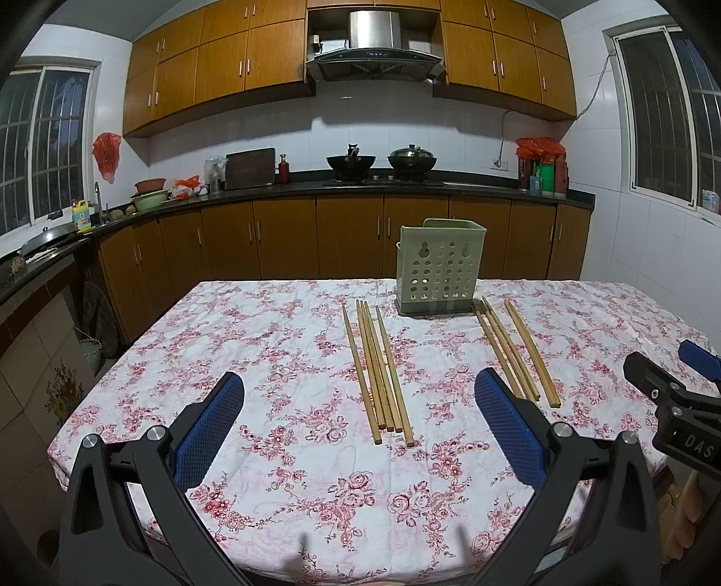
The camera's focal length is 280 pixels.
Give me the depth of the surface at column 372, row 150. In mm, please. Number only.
1875
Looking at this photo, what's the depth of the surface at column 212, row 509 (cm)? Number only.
14.8
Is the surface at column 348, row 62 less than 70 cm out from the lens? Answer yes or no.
No.
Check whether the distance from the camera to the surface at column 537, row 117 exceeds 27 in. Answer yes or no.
Yes.
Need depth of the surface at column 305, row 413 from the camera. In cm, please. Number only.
26.0
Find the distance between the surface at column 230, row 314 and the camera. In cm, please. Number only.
44.6
